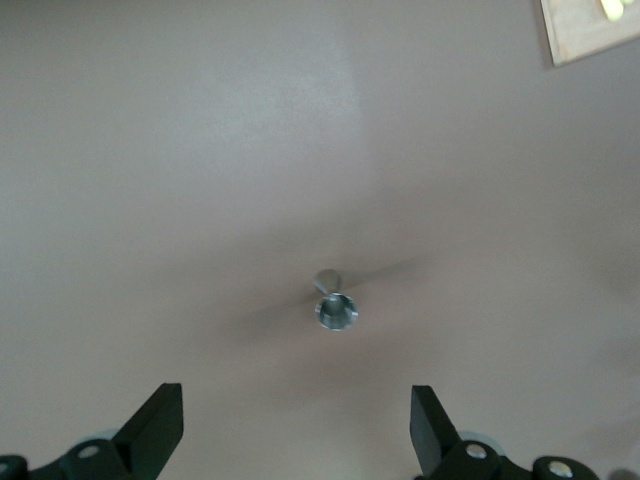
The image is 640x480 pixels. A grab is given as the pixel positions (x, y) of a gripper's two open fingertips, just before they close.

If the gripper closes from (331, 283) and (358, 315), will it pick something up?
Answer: Yes

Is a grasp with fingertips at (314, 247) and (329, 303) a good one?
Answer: No

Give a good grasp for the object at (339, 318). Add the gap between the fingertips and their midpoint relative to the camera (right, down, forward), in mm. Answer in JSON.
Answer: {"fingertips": [[303, 296], [364, 319]], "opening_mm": 88, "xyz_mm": [15, 84, 508]}

